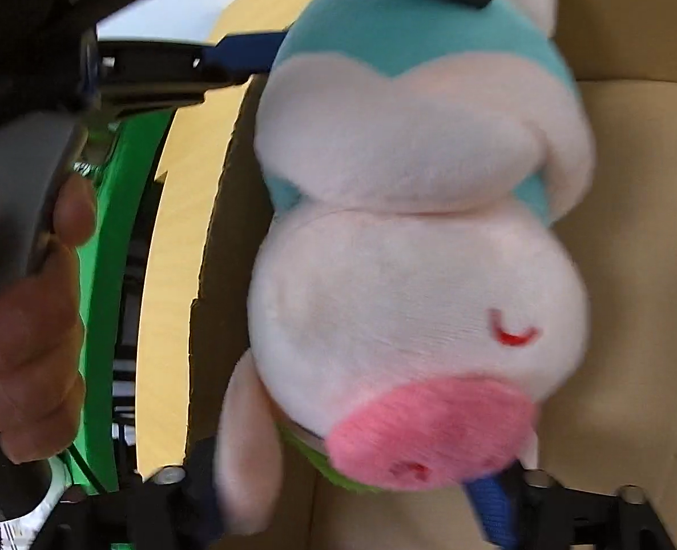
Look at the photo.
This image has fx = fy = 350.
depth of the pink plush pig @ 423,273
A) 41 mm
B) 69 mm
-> B
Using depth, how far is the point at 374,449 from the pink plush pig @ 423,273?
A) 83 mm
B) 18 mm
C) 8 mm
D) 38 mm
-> D
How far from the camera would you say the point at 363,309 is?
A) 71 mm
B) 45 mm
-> A
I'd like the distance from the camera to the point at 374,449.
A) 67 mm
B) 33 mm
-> A
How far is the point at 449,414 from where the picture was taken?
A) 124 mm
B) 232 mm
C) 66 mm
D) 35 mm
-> C
